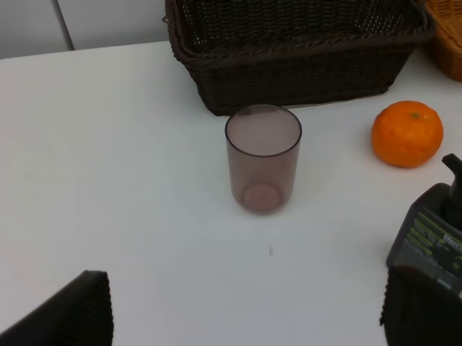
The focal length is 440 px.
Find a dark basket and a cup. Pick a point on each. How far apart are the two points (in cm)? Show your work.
Dark basket: pixel (249, 52), depth ~ 46.7 cm
Cup: pixel (263, 133), depth ~ 42.8 cm
Difference across the image ~ 9.0 cm
Depth difference = 46.7 - 42.8 = 3.9 cm
Straight-line distance = sqrt(difference across the image**2 + depth difference**2) = sqrt(9.0**2 + 3.9**2) = 9.8 cm
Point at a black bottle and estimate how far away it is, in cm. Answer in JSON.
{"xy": [427, 244], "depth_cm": 34.7}
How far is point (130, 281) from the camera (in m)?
0.413
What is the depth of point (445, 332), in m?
0.091
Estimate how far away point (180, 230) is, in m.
0.448
